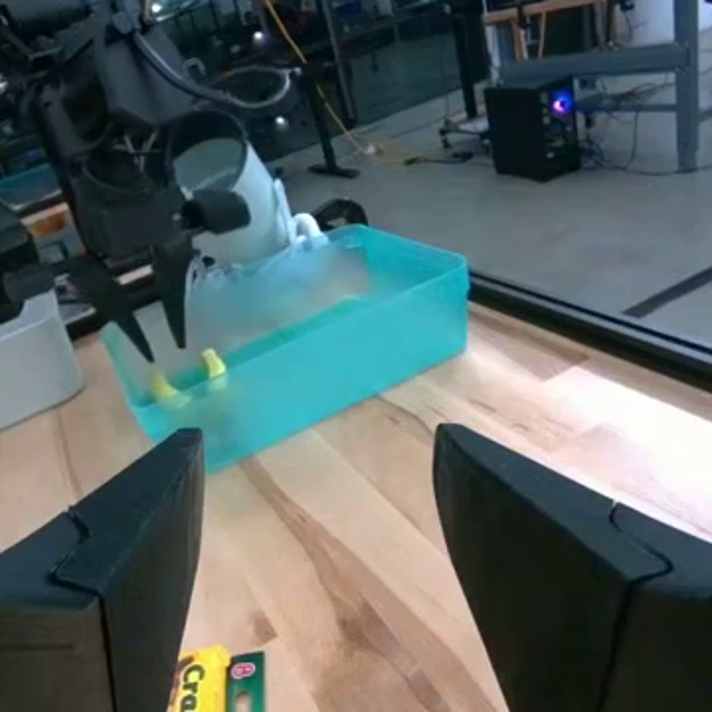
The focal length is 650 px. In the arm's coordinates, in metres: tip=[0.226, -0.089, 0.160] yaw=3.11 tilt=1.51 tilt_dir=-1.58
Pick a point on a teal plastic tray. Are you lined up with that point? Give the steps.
Teal plastic tray: at (305, 356)
Going straight down, the gripper lands: below the image
Error right in the image ≈ -0.023 m
Error up in the image ≈ 0.287 m
Image right, in the arm's axes = (cos(yaw), sin(yaw)) = (cos(3.11), sin(3.11)) = (-1.000, 0.032)
Image up, in the arm's axes = (-sin(yaw), cos(yaw)) = (-0.032, -1.000)
Move = error right × image right + error up × image up = -0.023 × (-1.000, 0.032) + 0.287 × (-0.032, -1.000) = (0.014, -0.288) m
New position = tip + move = (0.226, -0.089) + (0.014, -0.288) = (0.240, -0.377) m
Length of the move = √(0.014² + (-0.288)²) = 0.288 m
Lined up (within 0.02 m)? 0.288 ≥ 0.02, so no
